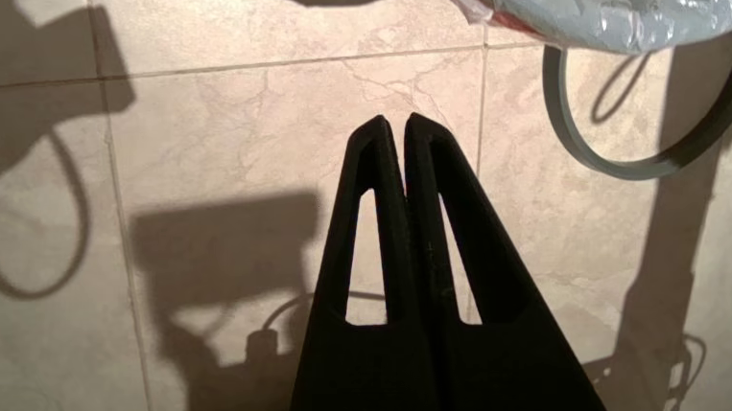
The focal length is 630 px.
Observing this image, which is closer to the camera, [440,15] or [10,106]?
[10,106]

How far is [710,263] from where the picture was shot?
745 millimetres

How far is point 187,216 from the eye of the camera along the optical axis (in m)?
0.474

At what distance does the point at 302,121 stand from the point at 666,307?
1.663ft

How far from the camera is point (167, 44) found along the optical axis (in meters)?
0.421

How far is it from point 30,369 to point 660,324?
659 mm

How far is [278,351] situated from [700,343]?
545 mm

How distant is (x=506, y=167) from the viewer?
1.885 ft

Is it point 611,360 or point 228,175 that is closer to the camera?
point 228,175

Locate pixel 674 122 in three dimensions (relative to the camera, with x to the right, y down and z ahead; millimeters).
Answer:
(310, -85, 638)

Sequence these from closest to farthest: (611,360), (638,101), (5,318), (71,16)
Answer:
(71,16) < (5,318) < (638,101) < (611,360)

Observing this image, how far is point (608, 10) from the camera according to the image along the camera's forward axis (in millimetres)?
222

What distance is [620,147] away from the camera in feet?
2.036

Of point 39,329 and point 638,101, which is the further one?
point 638,101

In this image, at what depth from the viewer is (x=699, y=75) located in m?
0.627

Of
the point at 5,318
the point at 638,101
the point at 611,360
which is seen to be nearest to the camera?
the point at 5,318

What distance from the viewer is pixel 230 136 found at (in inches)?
18.27

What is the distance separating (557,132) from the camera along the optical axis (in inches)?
22.94

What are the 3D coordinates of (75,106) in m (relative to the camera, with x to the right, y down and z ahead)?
(-0.201, -0.068, 0.414)

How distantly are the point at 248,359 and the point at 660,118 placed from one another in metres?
0.460

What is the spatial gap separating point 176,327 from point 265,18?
0.843 ft

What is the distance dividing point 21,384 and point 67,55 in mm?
258

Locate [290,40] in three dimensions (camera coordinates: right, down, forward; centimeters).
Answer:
(-5.8, -12.3, 45.3)
